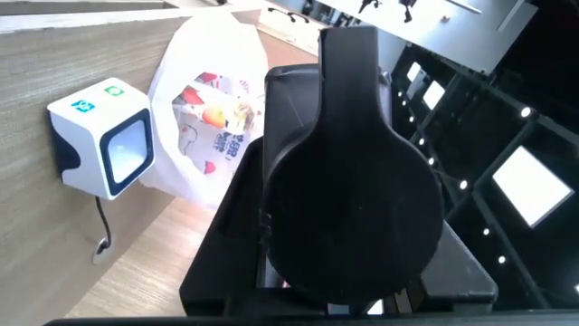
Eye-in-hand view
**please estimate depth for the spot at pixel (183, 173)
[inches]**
19.9

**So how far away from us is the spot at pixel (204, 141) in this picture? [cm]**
63.3

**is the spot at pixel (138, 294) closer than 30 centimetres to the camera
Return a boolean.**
false

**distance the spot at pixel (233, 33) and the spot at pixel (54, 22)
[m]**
0.234

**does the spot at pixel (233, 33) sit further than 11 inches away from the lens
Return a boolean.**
true

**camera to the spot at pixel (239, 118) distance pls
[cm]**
51.8

